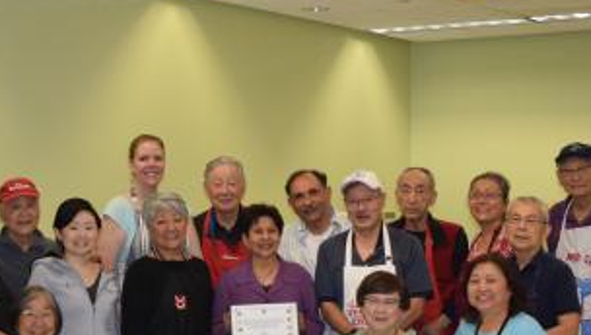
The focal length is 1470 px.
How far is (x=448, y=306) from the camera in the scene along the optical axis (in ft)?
21.2

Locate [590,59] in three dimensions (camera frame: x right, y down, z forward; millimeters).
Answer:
(2430, -889, 12337)

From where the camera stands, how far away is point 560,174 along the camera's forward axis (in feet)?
21.4

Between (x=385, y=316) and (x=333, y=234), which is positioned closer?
(x=385, y=316)

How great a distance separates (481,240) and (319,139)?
490 centimetres

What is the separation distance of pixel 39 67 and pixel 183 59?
1.46 meters

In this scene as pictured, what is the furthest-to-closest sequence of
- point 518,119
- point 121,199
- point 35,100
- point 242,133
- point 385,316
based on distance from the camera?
point 518,119
point 242,133
point 35,100
point 121,199
point 385,316

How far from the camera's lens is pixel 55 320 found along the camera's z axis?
513 centimetres

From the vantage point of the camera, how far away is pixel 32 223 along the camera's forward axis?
6.16 m

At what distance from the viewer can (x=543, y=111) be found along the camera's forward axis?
12.5 m

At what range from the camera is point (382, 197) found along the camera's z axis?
6001mm

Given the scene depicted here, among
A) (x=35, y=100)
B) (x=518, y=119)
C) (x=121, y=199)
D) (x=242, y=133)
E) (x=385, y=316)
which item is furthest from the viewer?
(x=518, y=119)

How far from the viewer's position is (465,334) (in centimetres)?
532

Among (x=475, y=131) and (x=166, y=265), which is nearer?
(x=166, y=265)

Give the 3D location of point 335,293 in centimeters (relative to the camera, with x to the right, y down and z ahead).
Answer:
(16, 51, 596)

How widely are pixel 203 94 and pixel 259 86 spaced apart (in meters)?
0.77

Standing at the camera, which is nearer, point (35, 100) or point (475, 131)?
point (35, 100)

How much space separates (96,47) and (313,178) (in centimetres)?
295

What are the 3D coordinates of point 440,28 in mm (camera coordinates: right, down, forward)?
(1144, -1099, 11778)

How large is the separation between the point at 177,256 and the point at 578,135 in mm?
7136

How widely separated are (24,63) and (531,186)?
5.50 meters

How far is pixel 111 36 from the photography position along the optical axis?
357 inches

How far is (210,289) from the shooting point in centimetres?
589
